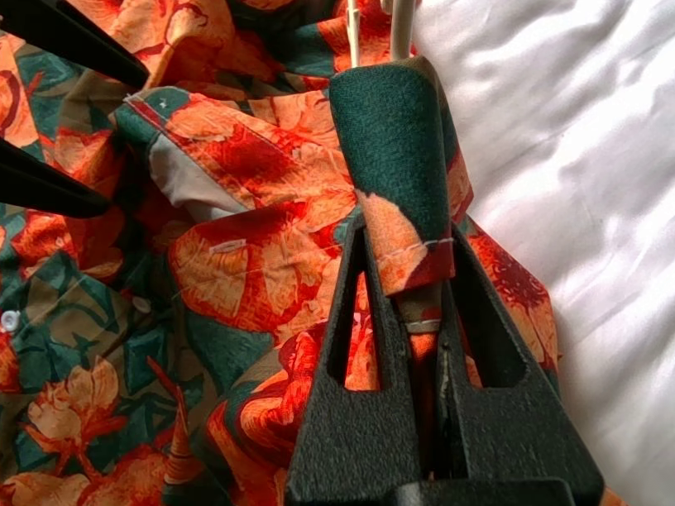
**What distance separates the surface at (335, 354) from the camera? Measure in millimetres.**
93 millimetres

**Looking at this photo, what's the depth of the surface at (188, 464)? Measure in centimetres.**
28.6 centimetres

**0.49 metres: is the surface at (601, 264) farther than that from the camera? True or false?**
false

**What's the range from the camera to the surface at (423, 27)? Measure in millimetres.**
316 millimetres

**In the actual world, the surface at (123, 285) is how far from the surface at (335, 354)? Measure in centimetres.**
26.3 centimetres

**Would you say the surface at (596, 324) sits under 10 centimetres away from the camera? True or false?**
false

